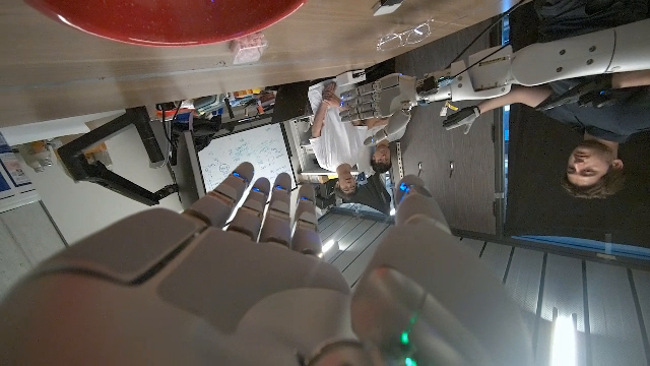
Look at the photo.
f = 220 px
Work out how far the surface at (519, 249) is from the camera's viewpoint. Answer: It's roughly 2.03 meters from the lens.
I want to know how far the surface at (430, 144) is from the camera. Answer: 2.35 meters from the camera.
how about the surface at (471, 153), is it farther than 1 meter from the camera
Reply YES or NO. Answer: YES
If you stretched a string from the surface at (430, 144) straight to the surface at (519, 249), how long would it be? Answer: The distance is about 1.18 meters.
